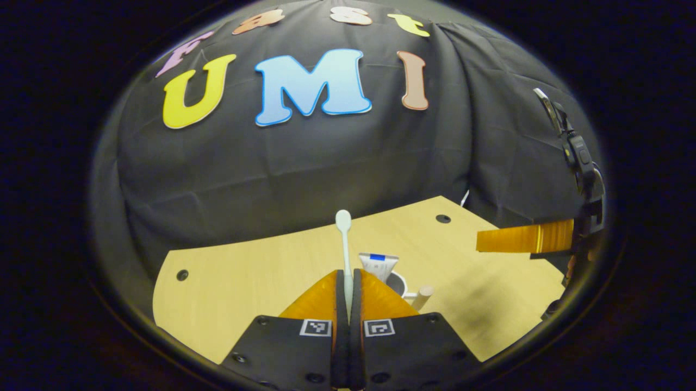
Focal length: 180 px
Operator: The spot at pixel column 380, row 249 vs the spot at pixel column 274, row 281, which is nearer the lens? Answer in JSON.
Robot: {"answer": "spot at pixel column 274, row 281"}
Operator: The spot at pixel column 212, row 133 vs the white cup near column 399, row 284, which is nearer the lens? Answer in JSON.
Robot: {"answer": "white cup near column 399, row 284"}
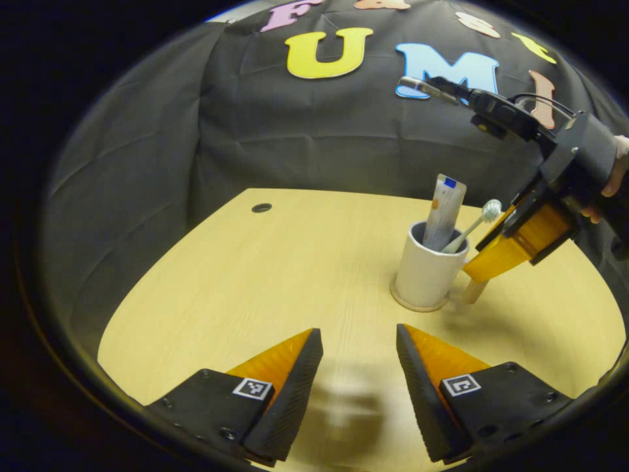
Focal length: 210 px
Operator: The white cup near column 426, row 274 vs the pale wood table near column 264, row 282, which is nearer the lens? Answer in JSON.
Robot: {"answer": "white cup"}
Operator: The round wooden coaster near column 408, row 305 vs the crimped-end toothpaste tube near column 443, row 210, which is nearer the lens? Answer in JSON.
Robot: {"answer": "crimped-end toothpaste tube"}
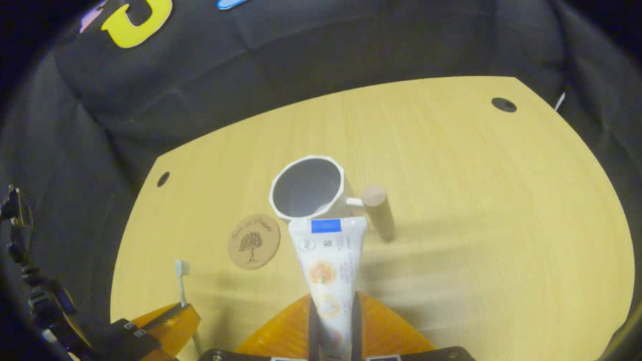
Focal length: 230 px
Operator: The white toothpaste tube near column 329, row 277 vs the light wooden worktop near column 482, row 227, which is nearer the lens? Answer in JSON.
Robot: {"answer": "white toothpaste tube"}
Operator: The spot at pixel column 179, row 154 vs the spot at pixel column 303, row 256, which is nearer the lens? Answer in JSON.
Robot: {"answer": "spot at pixel column 303, row 256"}
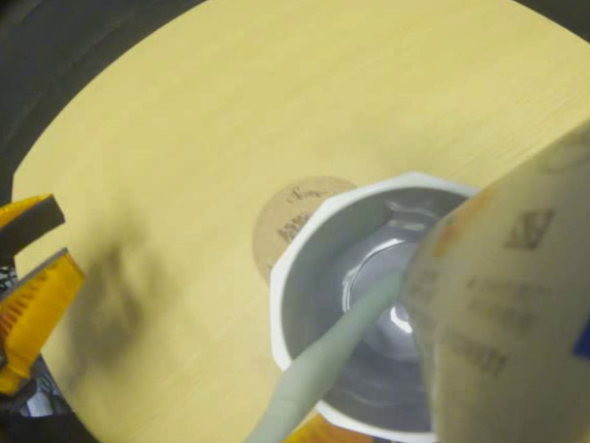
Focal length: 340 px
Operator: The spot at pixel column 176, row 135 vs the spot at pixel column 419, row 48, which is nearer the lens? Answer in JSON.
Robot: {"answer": "spot at pixel column 419, row 48"}
